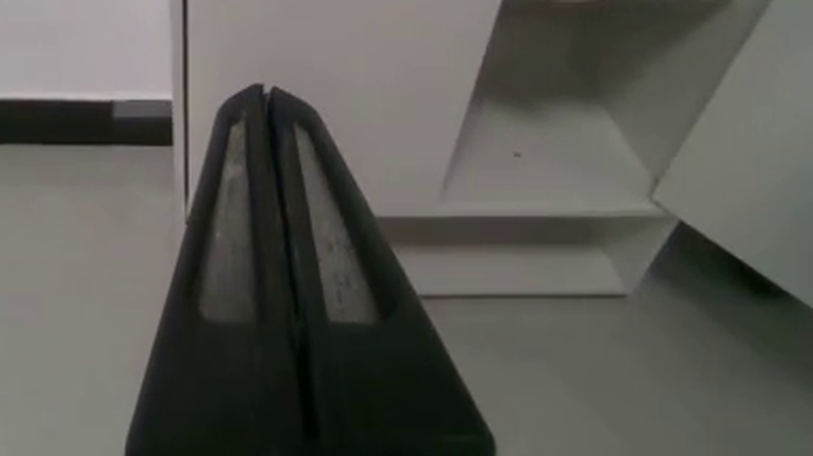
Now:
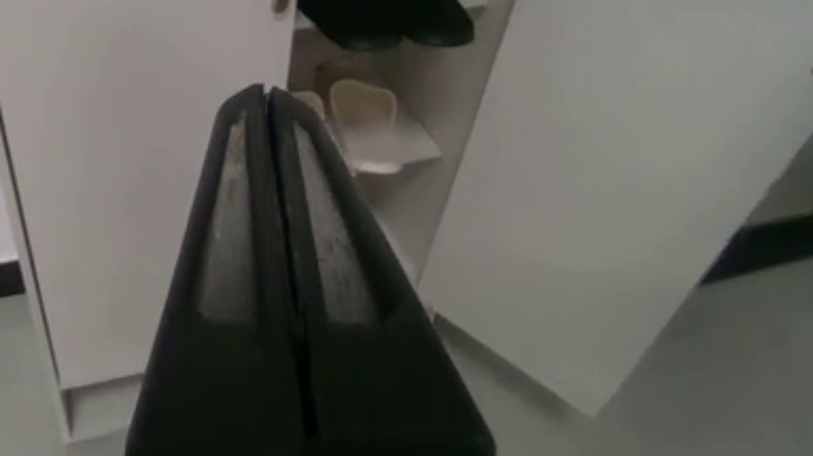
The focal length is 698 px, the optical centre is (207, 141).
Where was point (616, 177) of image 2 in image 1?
out of view
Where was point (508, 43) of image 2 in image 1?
out of view
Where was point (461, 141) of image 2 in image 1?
out of view
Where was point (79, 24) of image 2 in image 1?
out of view
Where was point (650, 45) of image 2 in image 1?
out of view
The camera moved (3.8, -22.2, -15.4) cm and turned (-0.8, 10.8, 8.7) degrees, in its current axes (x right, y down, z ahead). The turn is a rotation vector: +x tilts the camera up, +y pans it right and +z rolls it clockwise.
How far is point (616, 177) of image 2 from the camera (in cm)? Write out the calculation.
Same point in image 1: out of view, so can't triangulate
Depth by eye ≈ 65.0 cm
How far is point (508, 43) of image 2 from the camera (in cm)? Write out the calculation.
Same point in image 1: out of view, so can't triangulate
Depth by eye ≈ 66.8 cm
